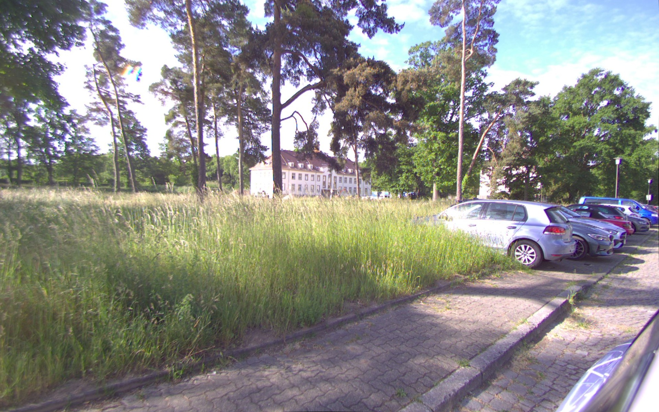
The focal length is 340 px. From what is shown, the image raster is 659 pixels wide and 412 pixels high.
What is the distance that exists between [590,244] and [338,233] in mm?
7846

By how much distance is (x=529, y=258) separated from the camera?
750 cm

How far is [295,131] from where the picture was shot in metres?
14.9

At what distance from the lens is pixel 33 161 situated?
7904 cm

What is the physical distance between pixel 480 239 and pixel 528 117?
167 feet

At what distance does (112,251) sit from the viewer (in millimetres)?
3542

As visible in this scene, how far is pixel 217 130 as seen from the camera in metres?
51.5

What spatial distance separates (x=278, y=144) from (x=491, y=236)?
9721mm

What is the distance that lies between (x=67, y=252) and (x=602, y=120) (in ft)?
263

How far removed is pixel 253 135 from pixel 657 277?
52.1m

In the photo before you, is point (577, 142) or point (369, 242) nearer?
point (369, 242)

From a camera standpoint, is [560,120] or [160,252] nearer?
[160,252]

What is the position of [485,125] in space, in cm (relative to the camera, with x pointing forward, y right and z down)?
(5345, 2515, -1159)

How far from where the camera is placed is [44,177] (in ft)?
262

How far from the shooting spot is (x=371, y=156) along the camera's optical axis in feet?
45.4

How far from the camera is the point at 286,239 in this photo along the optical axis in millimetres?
4919

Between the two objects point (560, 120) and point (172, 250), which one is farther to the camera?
point (560, 120)

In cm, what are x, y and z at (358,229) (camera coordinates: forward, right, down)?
(526, 51, 41)

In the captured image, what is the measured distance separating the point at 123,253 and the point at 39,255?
0.87m

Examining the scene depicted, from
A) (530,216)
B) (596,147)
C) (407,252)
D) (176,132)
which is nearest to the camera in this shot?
(407,252)

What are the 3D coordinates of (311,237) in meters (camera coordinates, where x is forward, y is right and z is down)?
(4.57, -0.18, 0.46)

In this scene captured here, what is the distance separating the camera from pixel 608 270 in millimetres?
7528

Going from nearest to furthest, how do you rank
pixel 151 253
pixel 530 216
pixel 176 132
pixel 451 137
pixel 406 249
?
pixel 151 253 < pixel 406 249 < pixel 530 216 < pixel 176 132 < pixel 451 137
